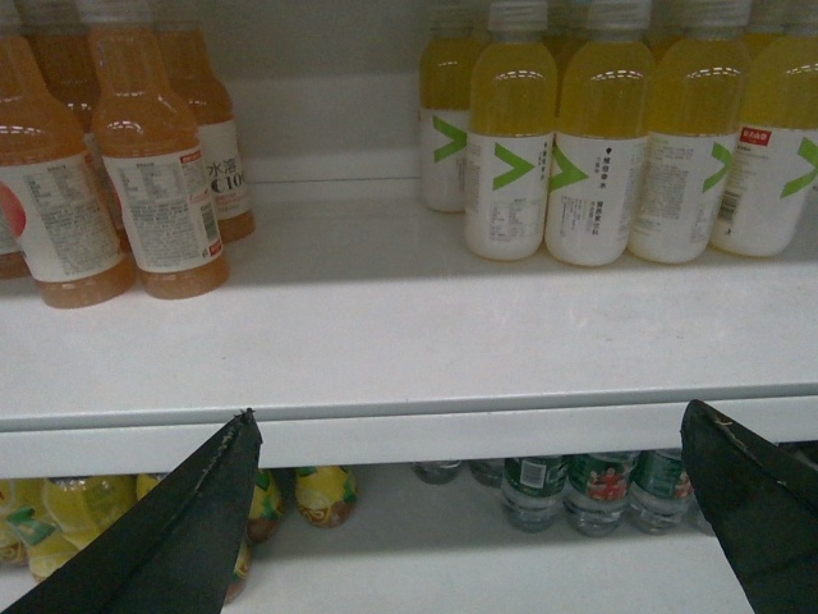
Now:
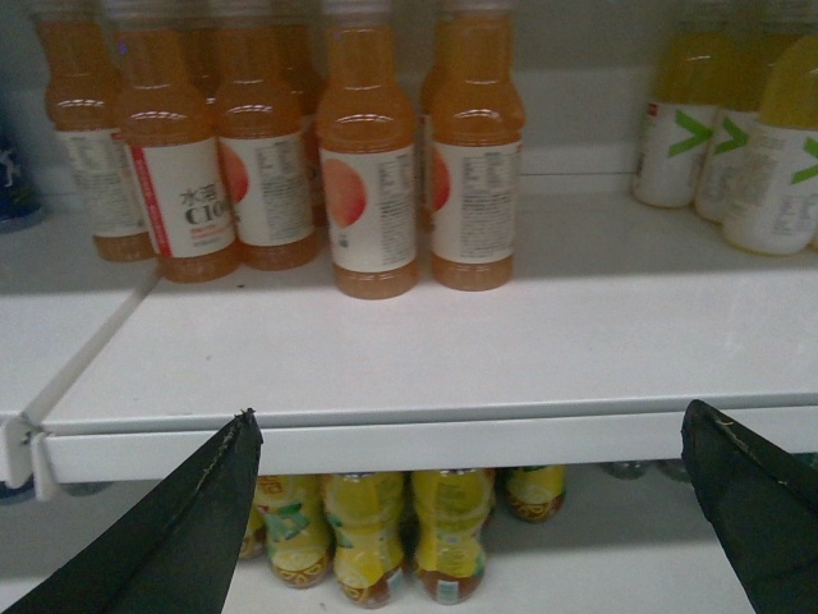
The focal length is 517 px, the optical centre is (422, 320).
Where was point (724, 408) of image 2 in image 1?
[317, 421]
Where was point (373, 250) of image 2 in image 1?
[51, 260]
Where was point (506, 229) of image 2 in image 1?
[192, 238]
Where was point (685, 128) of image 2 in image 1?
[443, 133]
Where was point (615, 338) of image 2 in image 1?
[264, 348]
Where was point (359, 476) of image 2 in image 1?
[65, 483]
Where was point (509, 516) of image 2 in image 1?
[300, 521]
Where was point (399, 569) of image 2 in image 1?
hidden
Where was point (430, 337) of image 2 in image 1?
[87, 346]
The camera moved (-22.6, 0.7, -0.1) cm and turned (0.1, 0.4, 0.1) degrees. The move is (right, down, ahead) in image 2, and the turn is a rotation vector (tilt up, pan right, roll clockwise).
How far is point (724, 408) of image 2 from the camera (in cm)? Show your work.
Same point in image 1: (317, 421)
Lens distortion: small
Corrected for the turn = (317, 421) rotated by (-0.1, -0.4, -0.1) degrees = (313, 422)
Shift in x = 313 - 724 = -411 px
Pixels from centre = 313 - 422 = -109 px
Depth = (focal length * move right - pixels from centre * move ahead) / shift = (517 * (-22.6) - (-109) * (-0.1)) / (-411) = (-11684.2 - 10.9) / (-411) = -11695.1 / (-411) = 28.5 cm
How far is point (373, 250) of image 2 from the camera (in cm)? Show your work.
Same point in image 1: (51, 260)
Lens distortion: small
Corrected for the turn = (51, 260) rotated by (-0.1, -0.4, -0.1) degrees = (45, 261)
Shift in x = 45 - 373 = -328 px
Pixels from centre = 45 - 422 = -377 px
Depth = (focal length * move right - pixels from centre * move ahead) / shift = (517 * (-22.6) - (-377) * (-0.1)) / (-328) = (-11684.2 - 37.7) / (-328) = -11721.9 / (-328) = 35.7 cm
